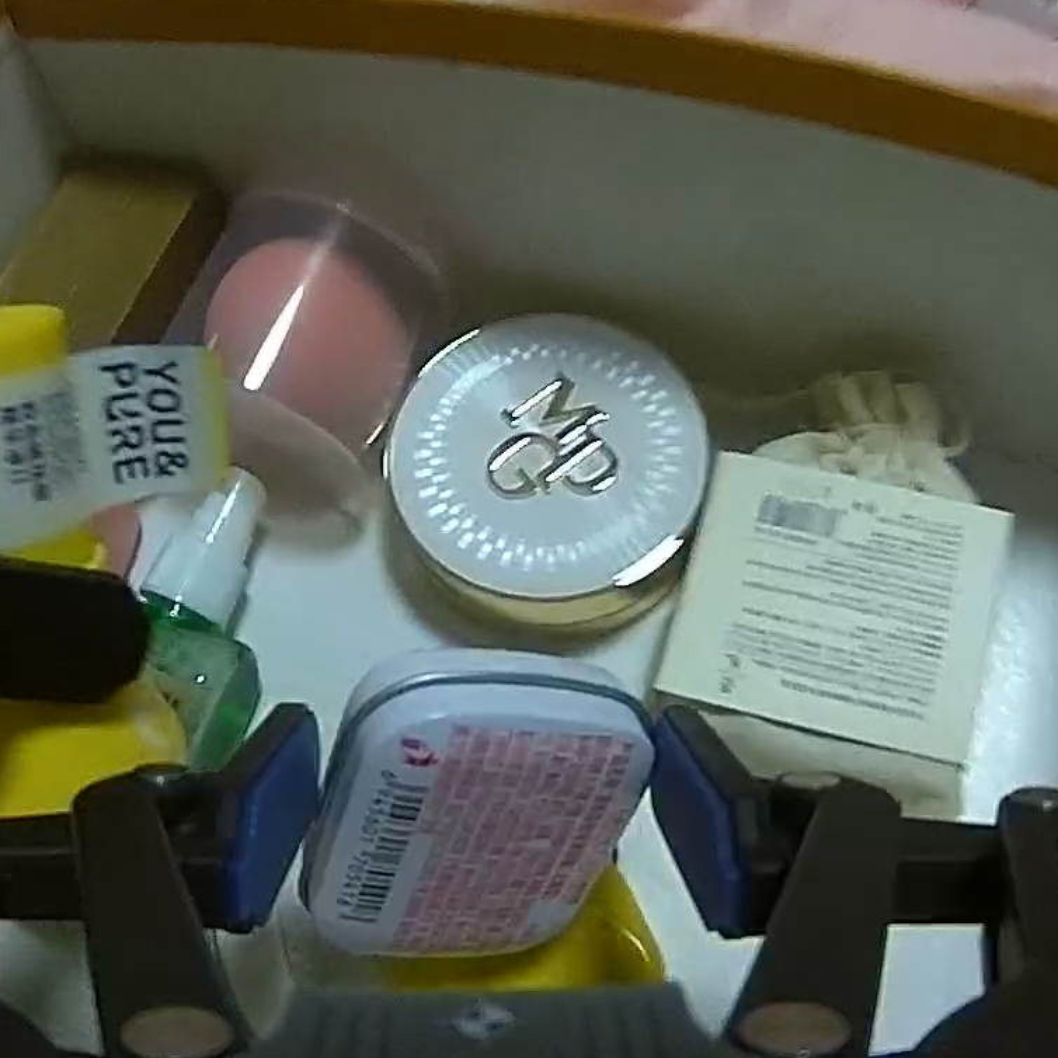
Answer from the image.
**Question:** What is the direct line distance between the round silver compact @ (x=547, y=444) and the small green bottle @ (x=205, y=672)? Use a full sentence.
**Answer:** From the round silver compact @ (x=547, y=444) to the small green bottle @ (x=205, y=672) it is 3.7 inches.

**Question:** Teleop here, how wide is the round silver compact @ (x=547, y=444) so I can set the jaws? Use a full sentence.
**Answer:** The span of the round silver compact @ (x=547, y=444) from edge to edge is 2.9 inches.

**Question:** Guess how far the small green bottle @ (x=205, y=672) is from the lens. Use a full sentence.
**Answer:** Seen from the camera, the small green bottle @ (x=205, y=672) lies at a depth of 9.0 inches.

